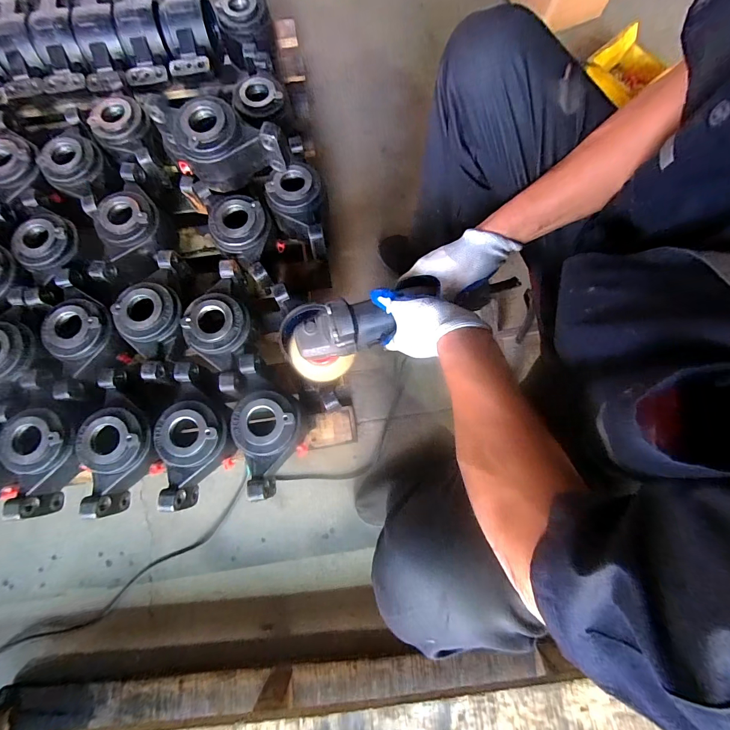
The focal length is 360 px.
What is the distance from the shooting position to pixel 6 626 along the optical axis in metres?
0.67

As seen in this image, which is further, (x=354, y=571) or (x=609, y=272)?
(x=354, y=571)

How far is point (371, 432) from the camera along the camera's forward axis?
2.451ft

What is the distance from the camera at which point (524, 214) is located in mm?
400

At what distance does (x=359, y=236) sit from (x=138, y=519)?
2.523 ft

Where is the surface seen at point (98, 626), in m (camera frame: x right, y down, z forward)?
(-0.500, 0.490, 0.669)

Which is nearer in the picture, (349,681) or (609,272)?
(609,272)

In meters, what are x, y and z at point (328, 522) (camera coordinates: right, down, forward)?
(-0.074, 0.316, 0.715)

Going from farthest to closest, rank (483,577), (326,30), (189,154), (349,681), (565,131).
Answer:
(326,30) → (349,681) → (189,154) → (565,131) → (483,577)

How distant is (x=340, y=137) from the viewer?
2.993 feet

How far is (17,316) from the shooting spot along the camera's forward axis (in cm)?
61.5

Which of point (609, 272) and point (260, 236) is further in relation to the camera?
point (260, 236)

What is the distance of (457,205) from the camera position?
1.840 feet

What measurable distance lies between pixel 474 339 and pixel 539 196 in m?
0.18

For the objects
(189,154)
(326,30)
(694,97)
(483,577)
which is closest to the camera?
(483,577)

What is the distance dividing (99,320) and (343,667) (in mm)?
737

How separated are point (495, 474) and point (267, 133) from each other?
60.4 cm

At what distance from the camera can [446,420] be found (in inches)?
29.62

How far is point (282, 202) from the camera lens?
647 millimetres

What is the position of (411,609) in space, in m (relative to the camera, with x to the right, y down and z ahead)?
(0.035, 0.183, 0.267)

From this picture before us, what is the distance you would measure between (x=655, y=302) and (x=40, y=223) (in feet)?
2.93

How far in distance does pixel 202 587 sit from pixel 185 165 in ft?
2.55

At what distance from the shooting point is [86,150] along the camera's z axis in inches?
26.13
